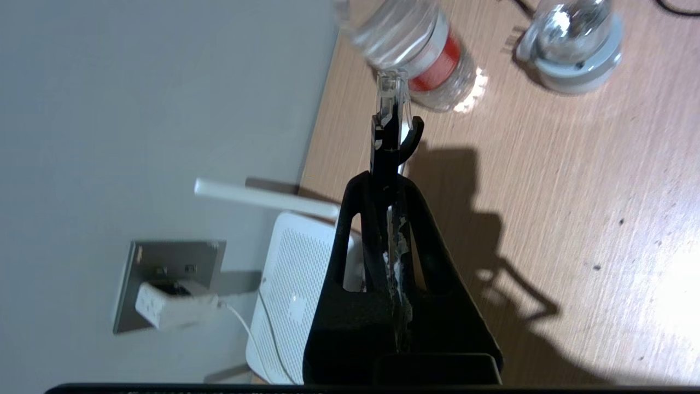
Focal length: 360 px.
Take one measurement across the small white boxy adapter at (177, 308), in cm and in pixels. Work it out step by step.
Actual size ≈ 4.5 cm
Endpoints: (177, 280), (177, 327)
Apparent size = 327 − 280 = 47 px
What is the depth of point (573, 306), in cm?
30.2
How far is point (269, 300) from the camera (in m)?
0.451
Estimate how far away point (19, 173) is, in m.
0.243
